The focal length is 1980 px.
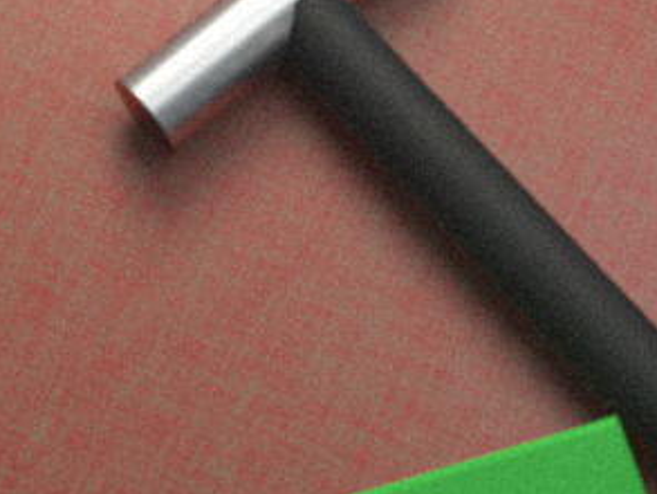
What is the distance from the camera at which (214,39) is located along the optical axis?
0.561 metres

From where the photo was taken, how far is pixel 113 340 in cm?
56.2

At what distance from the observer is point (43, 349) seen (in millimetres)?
560

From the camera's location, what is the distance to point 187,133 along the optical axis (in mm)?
564

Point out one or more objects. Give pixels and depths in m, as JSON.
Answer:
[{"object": "hammer", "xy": [590, 322], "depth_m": 0.545}]
